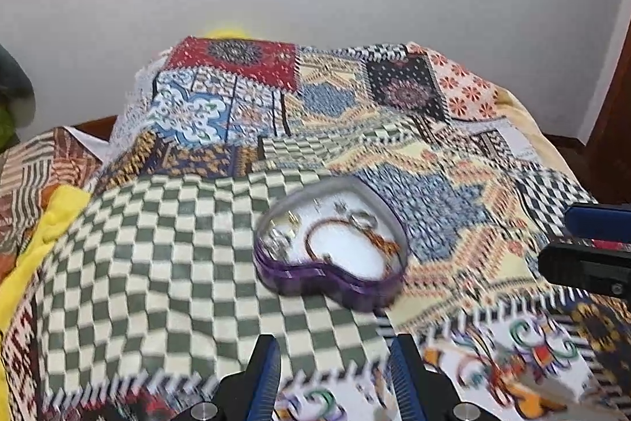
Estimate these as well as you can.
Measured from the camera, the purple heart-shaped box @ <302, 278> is 224 millimetres away.
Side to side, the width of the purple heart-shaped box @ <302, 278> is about 99 millimetres.
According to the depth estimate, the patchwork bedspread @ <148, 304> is 195 millimetres from the camera.
